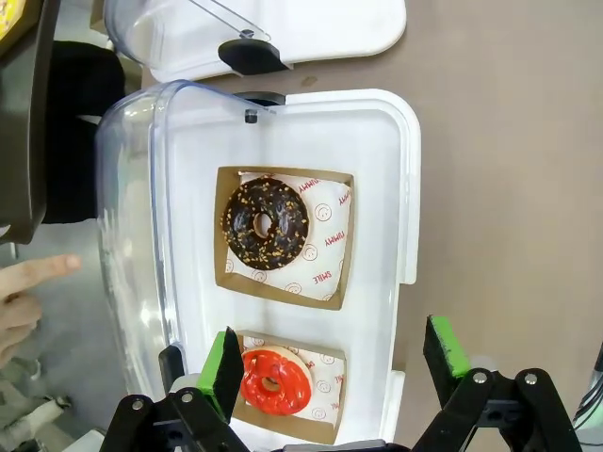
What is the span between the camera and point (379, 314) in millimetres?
338

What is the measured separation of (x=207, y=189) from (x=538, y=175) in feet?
1.173

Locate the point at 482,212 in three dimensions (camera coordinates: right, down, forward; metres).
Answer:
(0.177, -0.017, 0.298)

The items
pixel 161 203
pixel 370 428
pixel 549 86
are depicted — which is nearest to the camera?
pixel 161 203

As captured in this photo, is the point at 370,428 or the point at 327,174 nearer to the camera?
the point at 327,174

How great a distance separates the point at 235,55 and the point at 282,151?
109mm

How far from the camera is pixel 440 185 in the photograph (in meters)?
0.308

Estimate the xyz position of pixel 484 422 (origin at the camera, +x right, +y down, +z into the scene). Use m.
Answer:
(0.059, 0.062, 0.086)

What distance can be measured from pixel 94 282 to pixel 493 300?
2059 millimetres

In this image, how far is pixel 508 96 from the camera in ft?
0.891

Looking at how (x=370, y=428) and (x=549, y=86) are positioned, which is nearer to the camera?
(x=549, y=86)

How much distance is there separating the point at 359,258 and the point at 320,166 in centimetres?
10.0

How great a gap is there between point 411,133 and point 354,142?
5.8cm

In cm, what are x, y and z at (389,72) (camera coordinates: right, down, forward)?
(8.8, -15.7, 30.5)

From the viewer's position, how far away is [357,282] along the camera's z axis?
13.44 inches

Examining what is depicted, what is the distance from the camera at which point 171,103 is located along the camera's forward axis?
0.184 m

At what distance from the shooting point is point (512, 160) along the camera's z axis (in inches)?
11.07

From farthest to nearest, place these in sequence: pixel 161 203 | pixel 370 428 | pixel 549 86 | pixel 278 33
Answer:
pixel 370 428 > pixel 278 33 > pixel 549 86 > pixel 161 203

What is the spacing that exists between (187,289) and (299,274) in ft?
0.510

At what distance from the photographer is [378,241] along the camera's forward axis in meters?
0.328

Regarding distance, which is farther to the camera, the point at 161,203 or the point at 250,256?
the point at 250,256

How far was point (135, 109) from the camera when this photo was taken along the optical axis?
18.9 cm

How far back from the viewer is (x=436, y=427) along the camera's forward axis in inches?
2.80
